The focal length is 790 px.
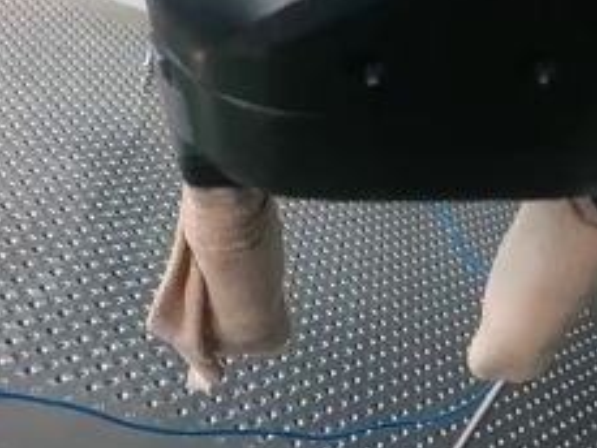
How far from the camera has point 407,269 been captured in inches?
29.69

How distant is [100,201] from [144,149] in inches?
4.21

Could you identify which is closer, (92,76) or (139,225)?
(139,225)

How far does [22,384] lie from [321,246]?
31.6cm

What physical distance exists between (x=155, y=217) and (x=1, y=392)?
23.8cm

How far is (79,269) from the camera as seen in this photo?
615 millimetres

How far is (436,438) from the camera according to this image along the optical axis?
57.7cm

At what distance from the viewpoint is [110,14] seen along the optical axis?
40.23 inches

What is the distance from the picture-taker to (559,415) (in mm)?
642

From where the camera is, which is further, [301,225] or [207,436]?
[301,225]

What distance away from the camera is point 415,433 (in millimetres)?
576

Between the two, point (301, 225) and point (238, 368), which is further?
point (301, 225)

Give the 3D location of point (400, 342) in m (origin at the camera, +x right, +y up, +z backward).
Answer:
(0.086, -0.100, -0.658)

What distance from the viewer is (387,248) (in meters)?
0.774

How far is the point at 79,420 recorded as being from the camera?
49.9cm

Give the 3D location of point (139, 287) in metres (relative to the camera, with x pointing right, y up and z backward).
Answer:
(-0.123, -0.050, -0.618)

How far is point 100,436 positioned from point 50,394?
0.146ft

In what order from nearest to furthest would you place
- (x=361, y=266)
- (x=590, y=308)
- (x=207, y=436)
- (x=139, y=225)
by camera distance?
(x=207, y=436)
(x=139, y=225)
(x=361, y=266)
(x=590, y=308)

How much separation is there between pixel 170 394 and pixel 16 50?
1.590 ft

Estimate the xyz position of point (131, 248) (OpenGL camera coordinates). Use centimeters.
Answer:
(-13.6, -2.1, -65.5)

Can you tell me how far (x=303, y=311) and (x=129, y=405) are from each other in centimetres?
18.3

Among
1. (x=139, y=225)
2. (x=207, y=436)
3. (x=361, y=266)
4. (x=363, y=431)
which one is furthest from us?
(x=361, y=266)

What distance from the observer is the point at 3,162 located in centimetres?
69.5
